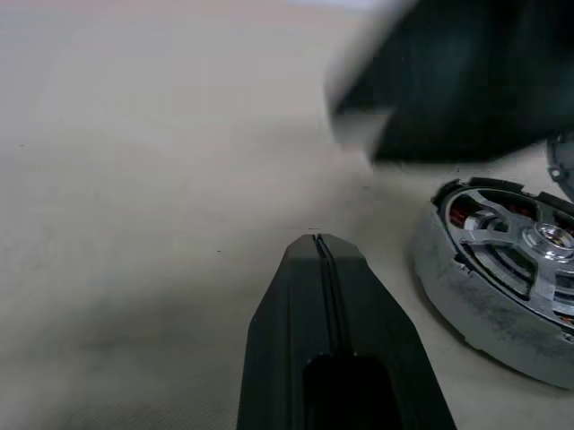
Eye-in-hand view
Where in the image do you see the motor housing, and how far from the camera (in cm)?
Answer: (502, 278), 11.4 centimeters
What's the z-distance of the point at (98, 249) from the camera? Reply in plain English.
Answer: Somewhere near 13.4 centimeters.
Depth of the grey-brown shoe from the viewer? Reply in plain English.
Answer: I don't see the grey-brown shoe anywhere in the frame.
